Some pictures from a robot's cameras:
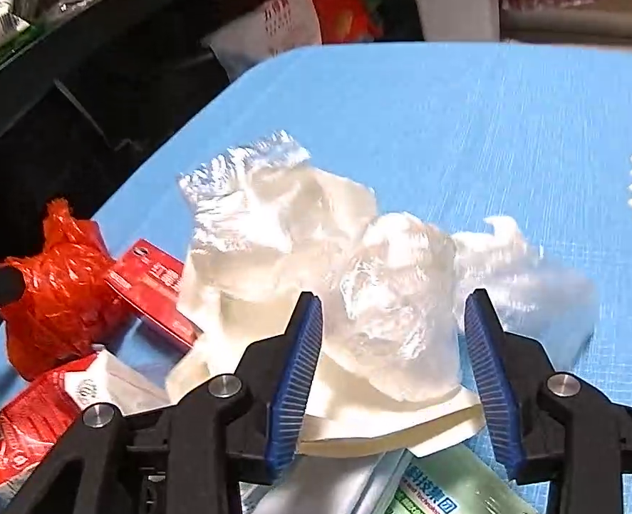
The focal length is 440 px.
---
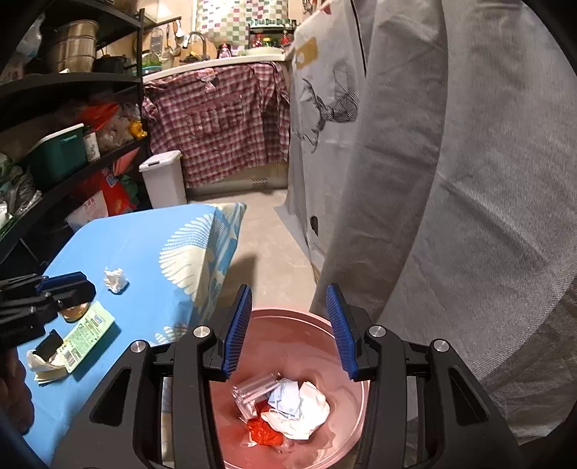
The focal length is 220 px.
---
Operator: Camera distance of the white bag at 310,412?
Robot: around 30.9 centimeters
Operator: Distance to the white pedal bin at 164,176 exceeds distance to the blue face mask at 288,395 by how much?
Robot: around 59.6 centimeters
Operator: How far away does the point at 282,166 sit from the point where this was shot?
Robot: around 127.2 centimeters
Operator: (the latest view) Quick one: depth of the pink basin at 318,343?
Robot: around 31.1 centimeters
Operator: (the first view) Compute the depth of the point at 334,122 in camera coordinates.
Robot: around 33.6 centimeters
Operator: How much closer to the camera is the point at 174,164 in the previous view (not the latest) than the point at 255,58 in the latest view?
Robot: 51.2 centimeters
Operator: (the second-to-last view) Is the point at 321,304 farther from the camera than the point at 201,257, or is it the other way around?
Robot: the point at 201,257
